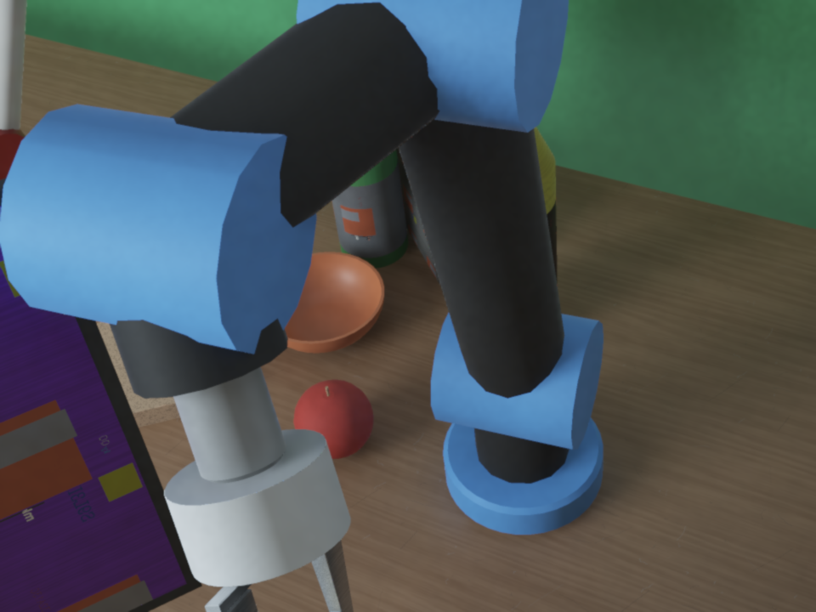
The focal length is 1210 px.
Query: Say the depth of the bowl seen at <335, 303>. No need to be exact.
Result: 118cm
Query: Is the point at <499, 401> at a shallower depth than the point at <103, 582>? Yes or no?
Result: No
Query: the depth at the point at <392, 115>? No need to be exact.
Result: 57cm
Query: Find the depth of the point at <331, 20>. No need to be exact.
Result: 56cm
